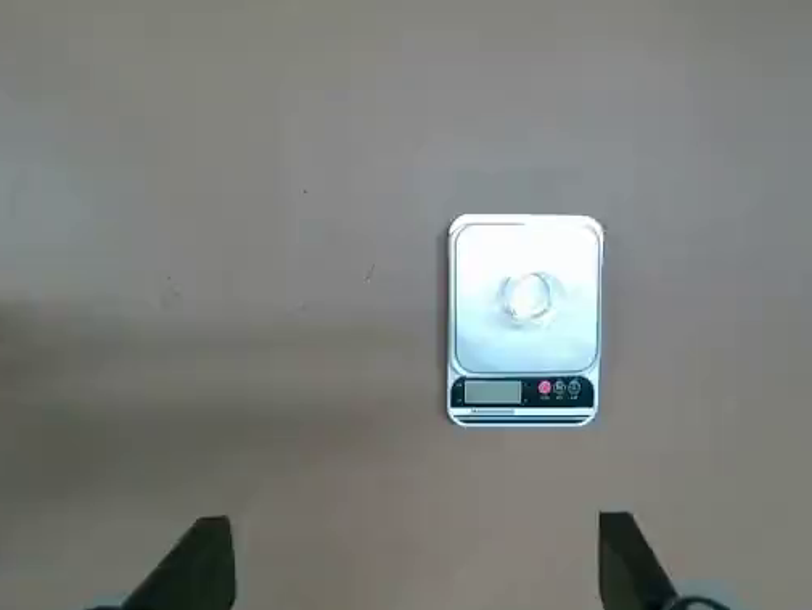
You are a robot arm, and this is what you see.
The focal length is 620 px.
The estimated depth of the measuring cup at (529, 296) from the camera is 57.9 cm.
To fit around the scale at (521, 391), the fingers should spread 14.2 cm.
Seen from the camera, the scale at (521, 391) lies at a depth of 59.8 cm.
